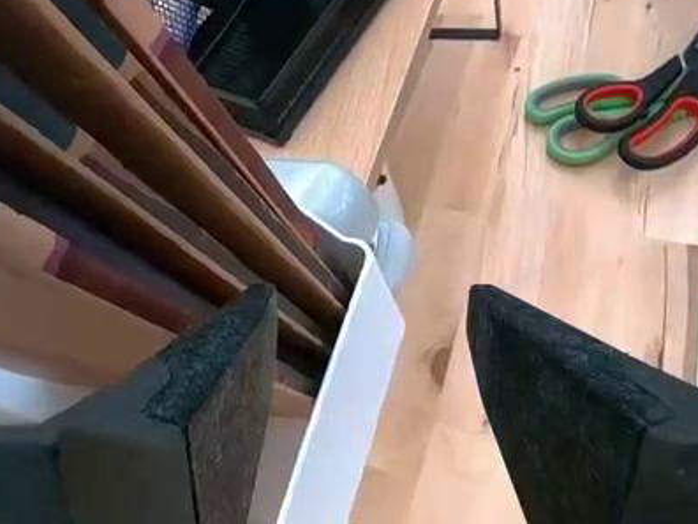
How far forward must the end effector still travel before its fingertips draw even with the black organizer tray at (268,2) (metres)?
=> 0.240
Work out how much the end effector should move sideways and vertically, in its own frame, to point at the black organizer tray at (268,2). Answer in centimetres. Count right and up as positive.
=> (-4.3, 5.7)
